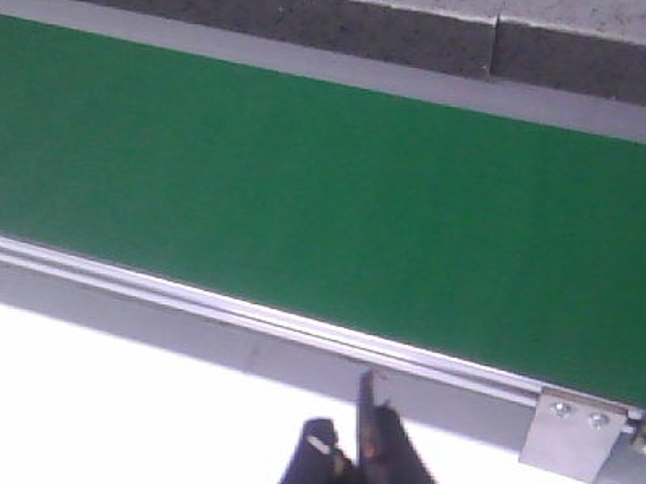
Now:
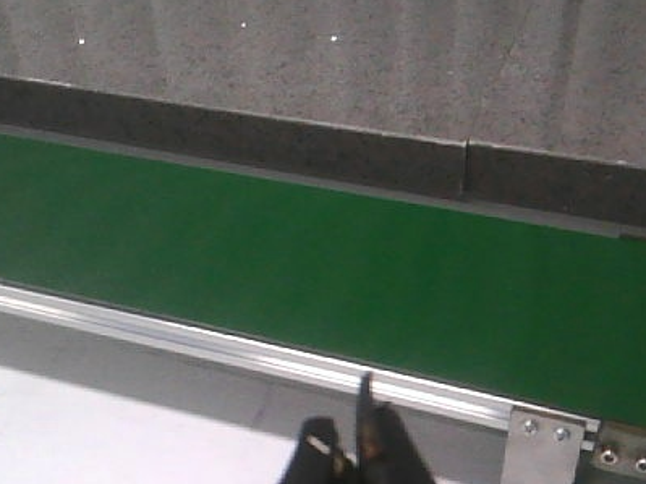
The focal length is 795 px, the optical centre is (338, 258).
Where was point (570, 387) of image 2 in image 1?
[612, 365]
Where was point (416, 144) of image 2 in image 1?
[435, 19]
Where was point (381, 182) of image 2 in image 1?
[391, 61]
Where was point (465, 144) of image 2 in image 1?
[495, 21]
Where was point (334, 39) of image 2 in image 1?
out of view
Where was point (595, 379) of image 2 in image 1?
[641, 353]
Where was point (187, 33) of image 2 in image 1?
out of view
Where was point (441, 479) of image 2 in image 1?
[455, 437]
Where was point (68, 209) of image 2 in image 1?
[15, 111]
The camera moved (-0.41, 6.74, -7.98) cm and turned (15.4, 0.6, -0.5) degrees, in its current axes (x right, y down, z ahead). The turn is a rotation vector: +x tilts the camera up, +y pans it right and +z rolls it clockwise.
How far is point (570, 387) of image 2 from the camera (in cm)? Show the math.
In image 1: (612, 365)
Lens distortion: small
Corrected for the turn = (612, 365) rotated by (-15.4, -0.6, 0.5) degrees = (621, 598)
Shift in y = 598 − 387 = 211 px
Pixels from centre = 598 − 258 = 340 px
Depth = (focal length × move down − pixels from centre × move ahead) / shift = (795 × 6.74 − 340 × (-7.98)) / 211 = (5358.3 − (-2713.2)) / 211 = 8071.5 / 211 = 38.3 cm
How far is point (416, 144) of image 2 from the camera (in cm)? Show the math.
In image 1: (435, 19)
Lens distortion: small
Corrected for the turn = (435, 19) rotated by (-15.4, -0.6, 0.5) degrees = (424, 240)
Shift in y = 240 − 144 = 96 px
Pixels from centre = 240 − 258 = -18 px
Depth = (focal length × move down − pixels from centre × move ahead) / shift = (795 × 6.74 − (-18) × (-7.98)) / 96 = (5358.3 − 143.64) / 96 = 5214.66 / 96 = 54.3 cm
